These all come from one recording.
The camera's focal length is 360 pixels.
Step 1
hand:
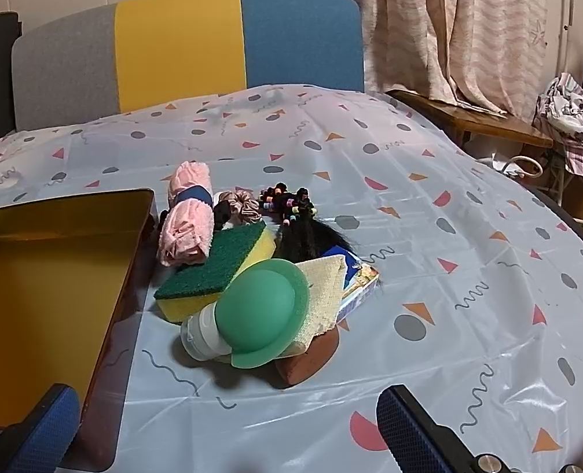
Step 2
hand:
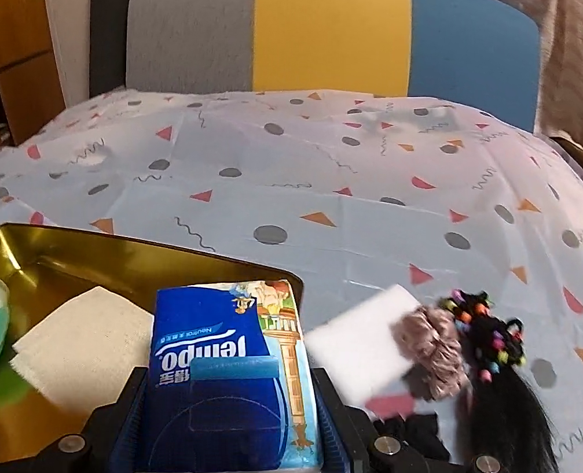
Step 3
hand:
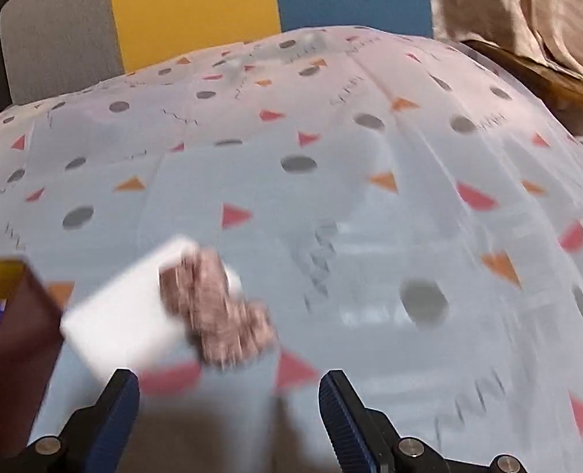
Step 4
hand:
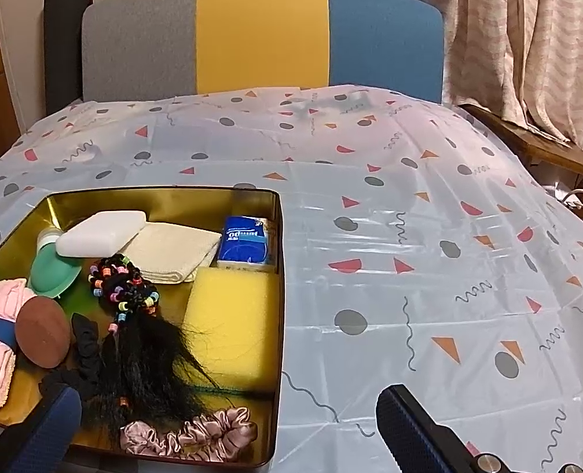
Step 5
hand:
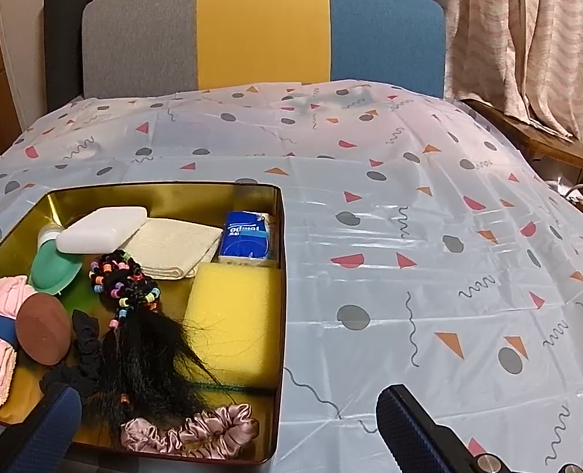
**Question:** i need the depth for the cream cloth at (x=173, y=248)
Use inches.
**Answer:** 12.4

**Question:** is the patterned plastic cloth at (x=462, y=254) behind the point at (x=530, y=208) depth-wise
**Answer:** No.

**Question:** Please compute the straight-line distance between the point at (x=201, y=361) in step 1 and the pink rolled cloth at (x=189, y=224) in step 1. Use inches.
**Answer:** 4.2

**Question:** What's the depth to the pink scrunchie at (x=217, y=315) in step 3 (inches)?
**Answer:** 6.3

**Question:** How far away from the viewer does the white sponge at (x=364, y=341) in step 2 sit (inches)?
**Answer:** 8.6

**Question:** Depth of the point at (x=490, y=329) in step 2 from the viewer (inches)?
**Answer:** 8.9

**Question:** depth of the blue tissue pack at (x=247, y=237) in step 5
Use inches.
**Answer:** 13.0

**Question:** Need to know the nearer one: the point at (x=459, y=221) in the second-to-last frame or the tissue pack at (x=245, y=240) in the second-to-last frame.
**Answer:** tissue pack at (x=245, y=240) in the second-to-last frame

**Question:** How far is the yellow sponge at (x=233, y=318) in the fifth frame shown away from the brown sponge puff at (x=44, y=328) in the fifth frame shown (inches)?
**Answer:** 5.7

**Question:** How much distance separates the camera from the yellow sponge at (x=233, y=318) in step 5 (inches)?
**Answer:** 9.6

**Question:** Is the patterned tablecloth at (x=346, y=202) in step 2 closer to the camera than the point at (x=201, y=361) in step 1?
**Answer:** No.

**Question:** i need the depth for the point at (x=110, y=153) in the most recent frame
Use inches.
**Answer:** 22.7

